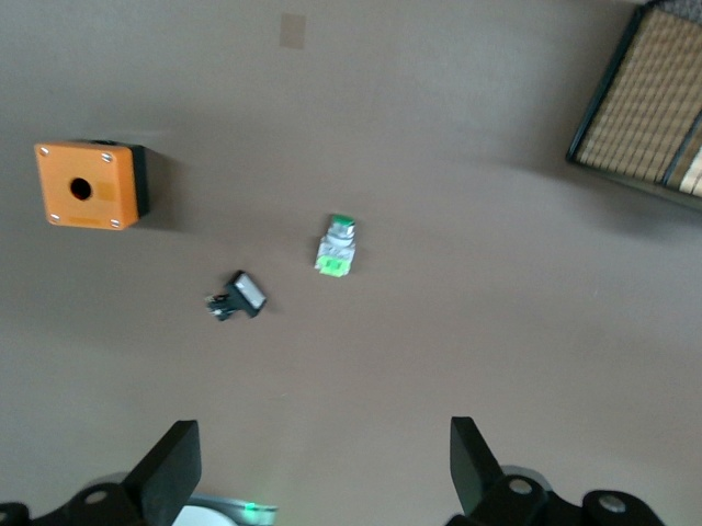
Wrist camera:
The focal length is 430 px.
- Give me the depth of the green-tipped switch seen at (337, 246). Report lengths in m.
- 0.467 m.
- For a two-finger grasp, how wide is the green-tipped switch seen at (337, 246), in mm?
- 39 mm.
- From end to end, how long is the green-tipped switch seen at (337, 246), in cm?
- 6.9 cm.
